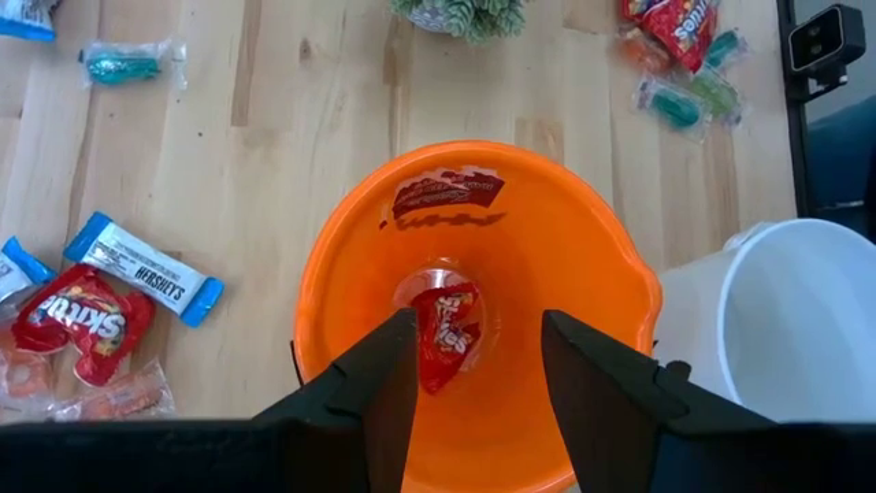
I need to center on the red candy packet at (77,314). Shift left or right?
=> left
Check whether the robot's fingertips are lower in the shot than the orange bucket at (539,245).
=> yes
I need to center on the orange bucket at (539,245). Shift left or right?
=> right
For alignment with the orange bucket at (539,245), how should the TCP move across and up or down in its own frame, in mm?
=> right: 49mm / down: 34mm
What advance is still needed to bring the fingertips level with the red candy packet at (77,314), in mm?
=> 136mm
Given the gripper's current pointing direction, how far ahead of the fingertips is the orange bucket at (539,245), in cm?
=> 16.0cm
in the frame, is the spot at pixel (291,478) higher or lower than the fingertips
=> lower
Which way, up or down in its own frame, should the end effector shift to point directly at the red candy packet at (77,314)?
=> down
